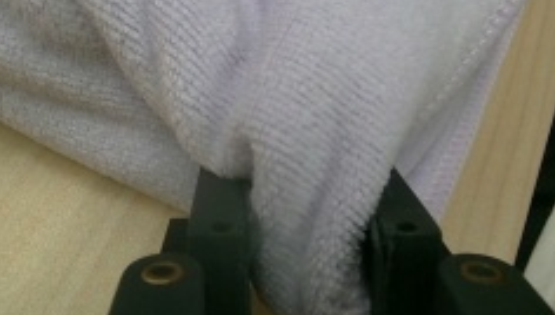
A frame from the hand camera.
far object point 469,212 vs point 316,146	point 469,212
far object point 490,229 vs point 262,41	point 490,229
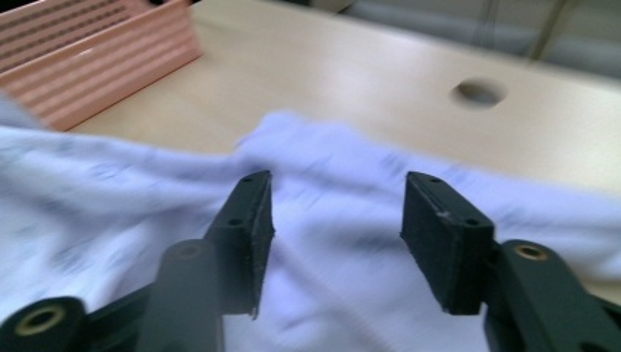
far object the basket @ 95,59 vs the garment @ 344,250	basket
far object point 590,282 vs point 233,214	point 590,282
